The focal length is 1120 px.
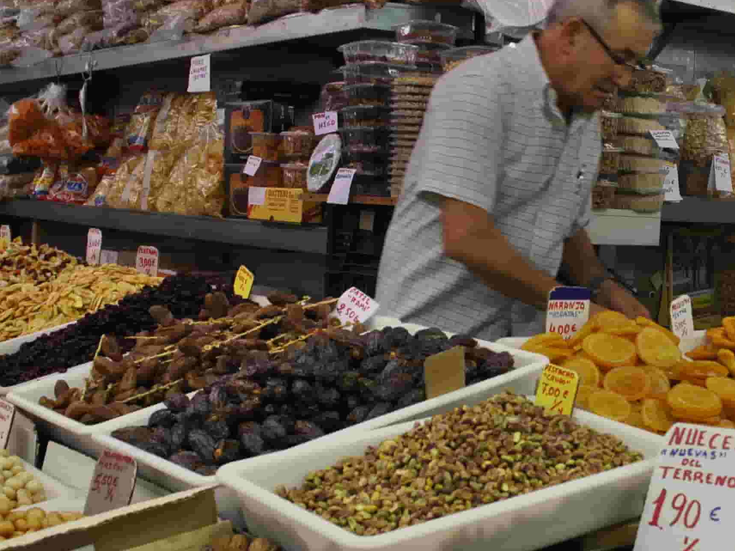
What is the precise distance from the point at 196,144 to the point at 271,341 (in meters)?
1.76

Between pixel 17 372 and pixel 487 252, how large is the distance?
1044 millimetres

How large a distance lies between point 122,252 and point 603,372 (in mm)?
3157

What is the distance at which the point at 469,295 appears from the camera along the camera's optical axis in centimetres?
275

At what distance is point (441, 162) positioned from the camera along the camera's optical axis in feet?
8.44

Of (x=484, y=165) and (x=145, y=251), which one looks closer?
(x=484, y=165)

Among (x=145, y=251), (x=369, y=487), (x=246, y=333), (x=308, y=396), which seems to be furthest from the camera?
(x=145, y=251)

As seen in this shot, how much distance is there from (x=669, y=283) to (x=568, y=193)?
1.17m

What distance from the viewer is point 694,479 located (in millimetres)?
1343

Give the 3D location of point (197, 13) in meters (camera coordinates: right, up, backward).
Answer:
(-0.57, 0.89, -3.97)

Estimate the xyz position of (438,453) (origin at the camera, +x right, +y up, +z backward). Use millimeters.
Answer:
(97, -242, -1513)

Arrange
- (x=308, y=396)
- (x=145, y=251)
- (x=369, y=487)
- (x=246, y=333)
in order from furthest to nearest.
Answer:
(x=145, y=251), (x=246, y=333), (x=308, y=396), (x=369, y=487)

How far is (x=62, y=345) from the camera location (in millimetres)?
2616

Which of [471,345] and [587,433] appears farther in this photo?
[471,345]

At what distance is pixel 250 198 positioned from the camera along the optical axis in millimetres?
3348

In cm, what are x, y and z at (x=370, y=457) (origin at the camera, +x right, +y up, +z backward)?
(0, -26, -158)

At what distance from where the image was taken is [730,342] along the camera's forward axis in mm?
2099

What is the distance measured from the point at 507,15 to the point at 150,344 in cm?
132

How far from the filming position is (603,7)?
252 centimetres

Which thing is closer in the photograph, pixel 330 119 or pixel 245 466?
pixel 245 466

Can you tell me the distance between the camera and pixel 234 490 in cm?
149

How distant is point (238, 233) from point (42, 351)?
921mm

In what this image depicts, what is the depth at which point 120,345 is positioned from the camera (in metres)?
2.51
